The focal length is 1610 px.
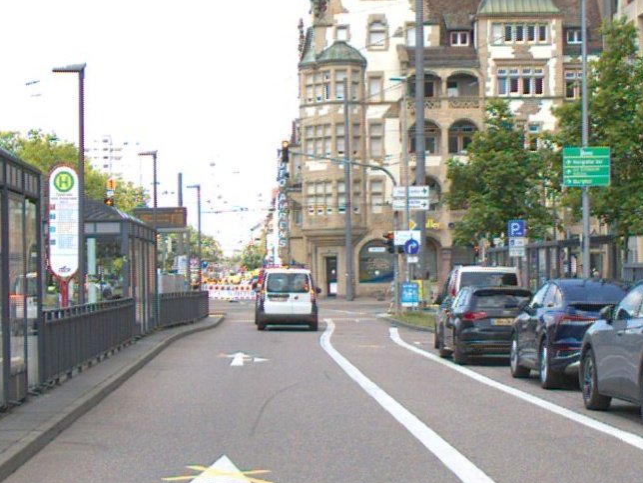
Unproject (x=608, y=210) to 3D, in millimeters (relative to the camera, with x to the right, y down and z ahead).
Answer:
(7165, -732, 40437)

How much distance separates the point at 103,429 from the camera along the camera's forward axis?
16.2 m

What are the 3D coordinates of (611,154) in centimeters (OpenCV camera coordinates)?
(631, -180, 3527)

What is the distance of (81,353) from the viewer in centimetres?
2344

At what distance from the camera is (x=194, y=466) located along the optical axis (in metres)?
13.1

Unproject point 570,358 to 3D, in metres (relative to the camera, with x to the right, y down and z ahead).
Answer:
(3.58, 1.60, 23.20)

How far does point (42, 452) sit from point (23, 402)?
13.0ft

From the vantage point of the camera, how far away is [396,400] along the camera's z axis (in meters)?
20.4

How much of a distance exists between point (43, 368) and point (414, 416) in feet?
15.2

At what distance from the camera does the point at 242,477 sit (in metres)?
12.4

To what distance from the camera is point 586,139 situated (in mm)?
39668

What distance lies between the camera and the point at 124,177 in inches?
2530

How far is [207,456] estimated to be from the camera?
13.9m

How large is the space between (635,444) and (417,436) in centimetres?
212

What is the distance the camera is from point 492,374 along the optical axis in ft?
87.3
